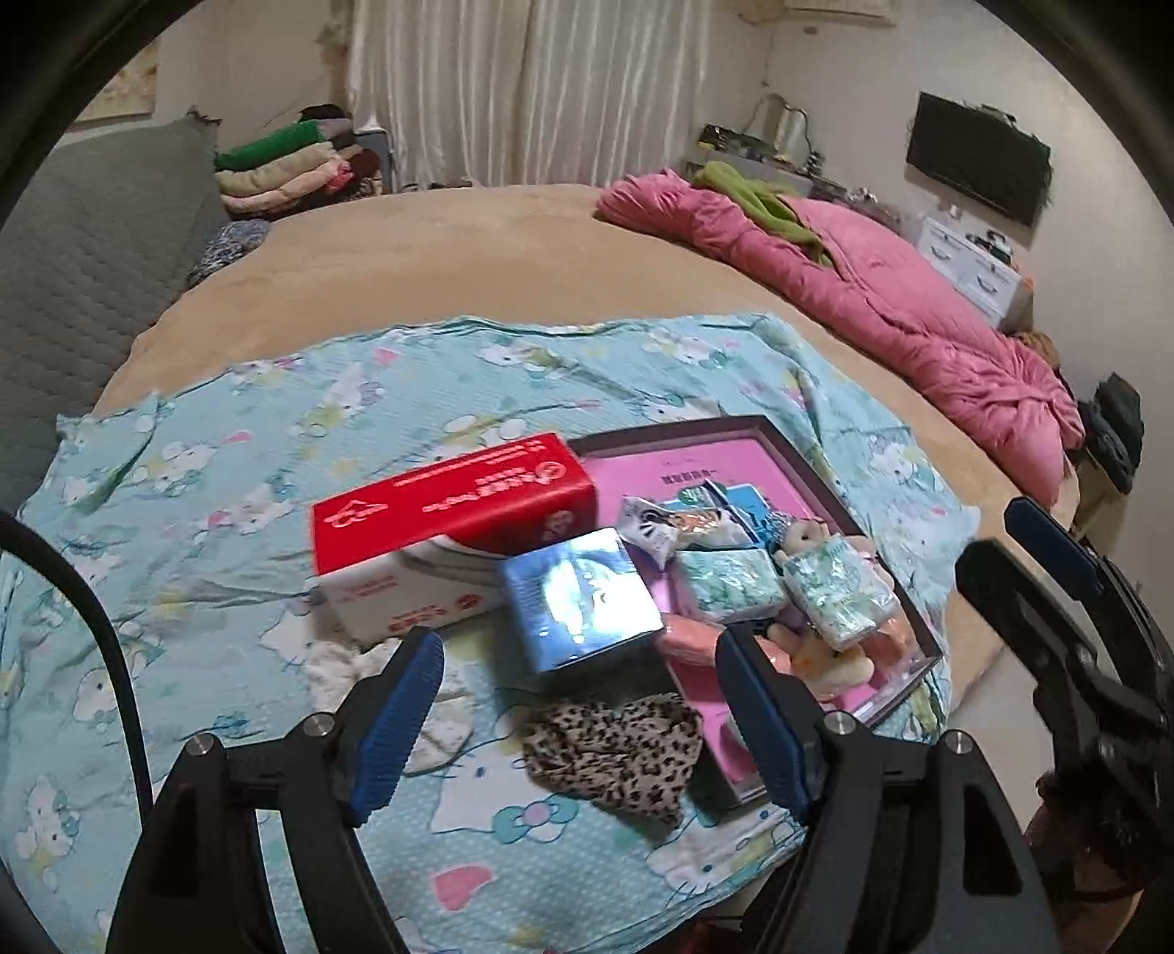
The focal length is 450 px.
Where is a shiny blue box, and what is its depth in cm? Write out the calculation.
Pixel: (580, 598)
Opposite edges: (515, 620), (641, 578)
Apparent span = sqrt((641 - 515)**2 + (620 - 578)**2) = 133 px
Actual span ~ 7.6 cm
Distance = focal length * actual span / apparent span = 450 * 7.6 / 133 = 25.7 cm
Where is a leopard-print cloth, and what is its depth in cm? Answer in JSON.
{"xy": [616, 756], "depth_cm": 23.3}
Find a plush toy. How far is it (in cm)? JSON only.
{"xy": [822, 660], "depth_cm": 25.7}
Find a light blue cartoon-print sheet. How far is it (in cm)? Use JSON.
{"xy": [220, 477], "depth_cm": 35.0}
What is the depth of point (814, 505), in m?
0.39
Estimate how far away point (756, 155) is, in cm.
218.5
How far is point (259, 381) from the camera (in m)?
0.45
